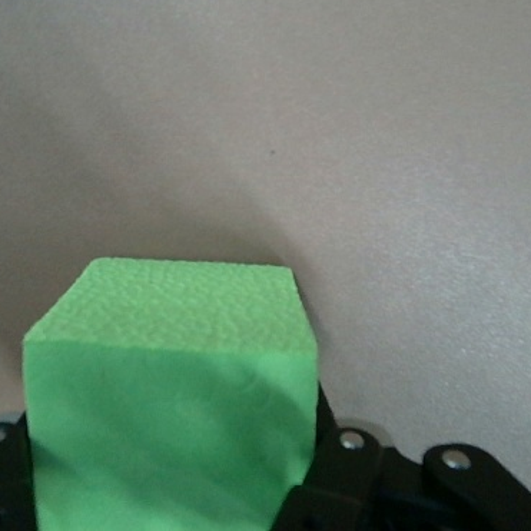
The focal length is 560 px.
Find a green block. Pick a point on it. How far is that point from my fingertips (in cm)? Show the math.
Where the fingertips would meet: pixel (188, 403), depth ≈ 16.4 cm
Green block: pixel (172, 369), depth ≈ 10.8 cm
Ahead = object depth - fingertip depth = 10.8 - 16.4 = -5.6 cm
Right of the fingertips ≈ 0.0 cm
Down from the fingertips ≈ -2.8 cm
Total distance = √(ahead² + right² + down²) = √((-5.6)² + 0.0² + (-2.8)²) = 6.3 cm
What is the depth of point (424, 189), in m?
0.163
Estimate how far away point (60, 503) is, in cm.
11.6
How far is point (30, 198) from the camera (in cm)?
16.6
